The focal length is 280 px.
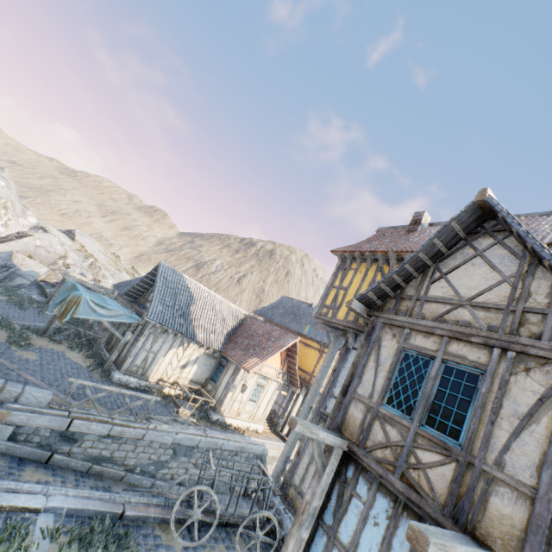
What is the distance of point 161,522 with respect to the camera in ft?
22.8

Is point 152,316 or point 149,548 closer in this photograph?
point 149,548

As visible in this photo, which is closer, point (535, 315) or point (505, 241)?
point (535, 315)

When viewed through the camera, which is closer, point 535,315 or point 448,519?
point 448,519

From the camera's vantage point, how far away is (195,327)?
16531mm

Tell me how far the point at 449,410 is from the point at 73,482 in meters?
11.2

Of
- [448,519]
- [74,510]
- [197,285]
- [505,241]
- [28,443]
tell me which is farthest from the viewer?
[197,285]

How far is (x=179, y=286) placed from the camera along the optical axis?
16844mm

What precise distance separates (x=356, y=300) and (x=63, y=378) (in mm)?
12225

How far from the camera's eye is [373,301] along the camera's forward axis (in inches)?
286

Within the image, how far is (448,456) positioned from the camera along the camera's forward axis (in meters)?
4.48

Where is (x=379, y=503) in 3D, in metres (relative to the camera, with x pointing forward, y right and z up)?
(5.07, 1.89, -4.17)

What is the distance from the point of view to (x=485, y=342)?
16.0 ft

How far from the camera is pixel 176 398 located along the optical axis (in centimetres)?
1582

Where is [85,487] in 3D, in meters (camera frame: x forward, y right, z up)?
(8.99, -6.20, -6.90)

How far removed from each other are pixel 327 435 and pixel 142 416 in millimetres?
8530

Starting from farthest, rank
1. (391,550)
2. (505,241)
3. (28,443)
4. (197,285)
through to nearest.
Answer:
1. (197,285)
2. (28,443)
3. (505,241)
4. (391,550)

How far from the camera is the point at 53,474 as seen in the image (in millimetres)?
8602

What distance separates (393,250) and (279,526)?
8969 mm

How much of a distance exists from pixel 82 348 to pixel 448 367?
1724 centimetres

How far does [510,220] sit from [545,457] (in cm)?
380

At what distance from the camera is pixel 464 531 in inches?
152

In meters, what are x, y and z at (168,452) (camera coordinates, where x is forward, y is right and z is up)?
(11.73, -4.56, -7.49)
